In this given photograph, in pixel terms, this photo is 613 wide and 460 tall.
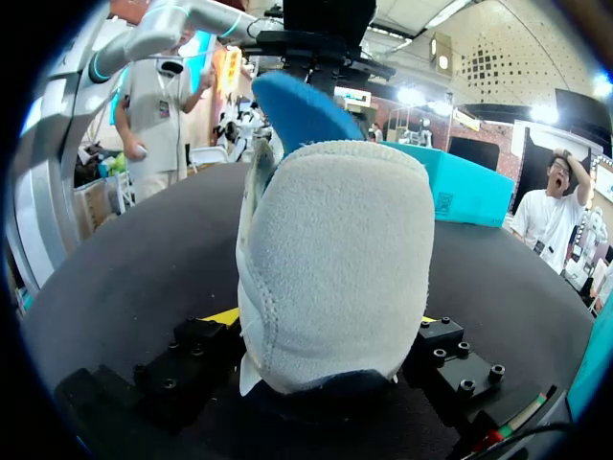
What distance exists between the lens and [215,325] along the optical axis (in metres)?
0.073

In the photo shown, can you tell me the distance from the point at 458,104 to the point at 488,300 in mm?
7082

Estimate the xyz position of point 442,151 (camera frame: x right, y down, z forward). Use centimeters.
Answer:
(22.7, -15.6, 30.3)

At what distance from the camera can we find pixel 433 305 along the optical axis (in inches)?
6.37

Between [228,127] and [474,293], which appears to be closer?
[474,293]

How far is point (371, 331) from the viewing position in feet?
0.172

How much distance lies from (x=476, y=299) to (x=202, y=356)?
24.3 centimetres

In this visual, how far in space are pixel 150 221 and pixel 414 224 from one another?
0.376 meters

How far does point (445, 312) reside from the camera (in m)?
0.152

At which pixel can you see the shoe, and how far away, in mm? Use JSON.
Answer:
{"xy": [335, 260], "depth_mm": 51}

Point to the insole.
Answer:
(298, 109)

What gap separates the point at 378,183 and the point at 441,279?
0.663 ft

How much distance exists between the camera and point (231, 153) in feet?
9.499

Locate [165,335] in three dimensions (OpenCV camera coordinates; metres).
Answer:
(-0.114, 0.074, 0.103)

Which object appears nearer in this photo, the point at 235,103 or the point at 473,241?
the point at 473,241

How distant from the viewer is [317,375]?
0.051 meters

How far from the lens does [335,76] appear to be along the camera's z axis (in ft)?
0.410

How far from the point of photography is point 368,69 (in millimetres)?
128

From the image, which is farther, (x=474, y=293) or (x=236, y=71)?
(x=236, y=71)
